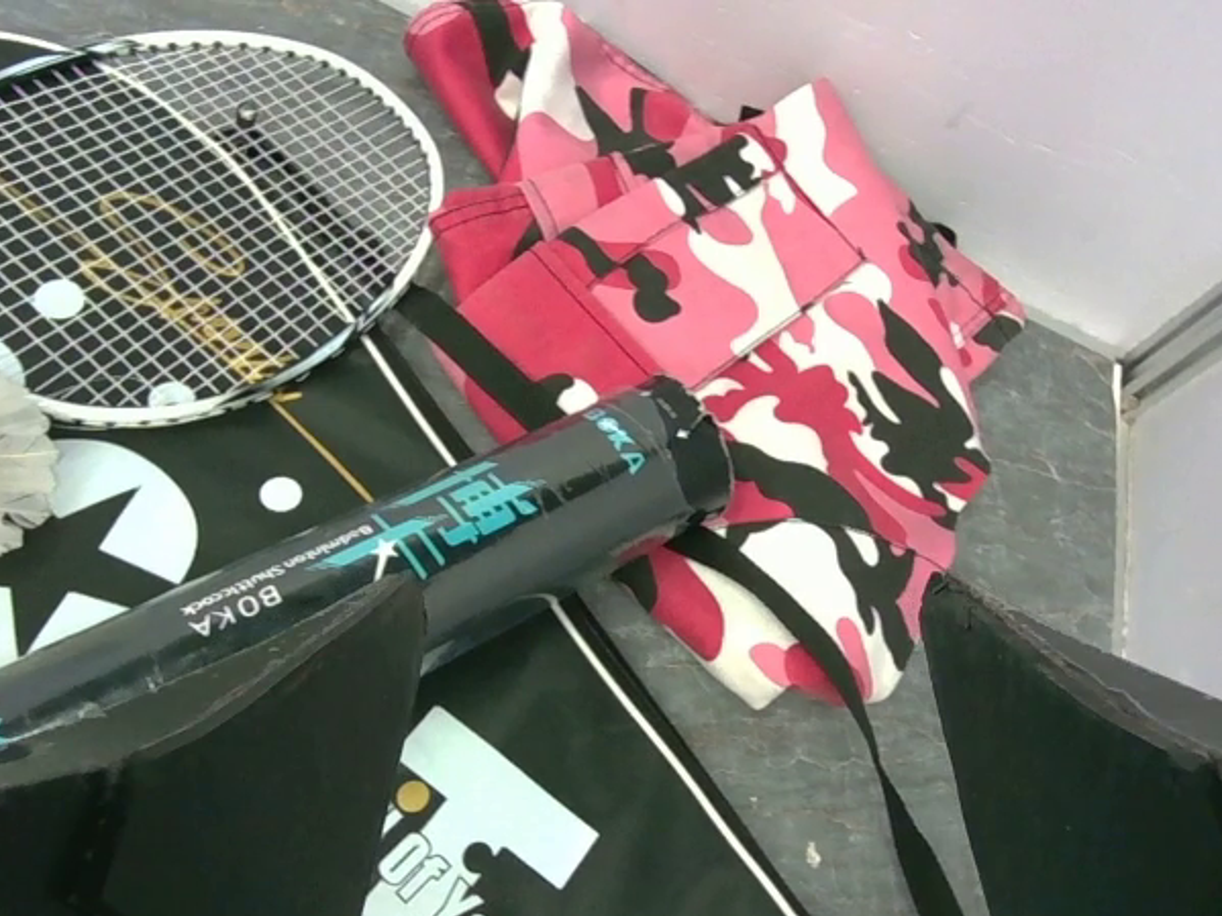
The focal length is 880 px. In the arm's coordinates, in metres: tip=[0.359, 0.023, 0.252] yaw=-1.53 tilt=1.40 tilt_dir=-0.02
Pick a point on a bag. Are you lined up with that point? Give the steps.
Bag: at (494, 817)
Where the gripper would land if lowered straight down: (492, 807)
Offset right in the image ≈ 0.001 m
Offset up in the image ≈ -0.004 m
Image right, in the arm's axes = (cos(yaw), sin(yaw)) = (cos(-1.53), sin(-1.53)) = (0.041, -0.999)
Image up, in the arm's axes = (-sin(yaw), cos(yaw)) = (0.999, 0.041)
Move = offset right × image right + offset up × image up = 0.001 × (0.041, -0.999) + (-0.004) × (0.999, 0.041) = (-0.004, -0.001) m
Goal = tip + move = (0.359, 0.023) + (-0.004, -0.001) = (0.355, 0.022) m
Distance to move = √((-0.004)² + (-0.001)²) = 0.004 m
Lined up (within 0.02 m)? 0.004 < 0.02, so yes
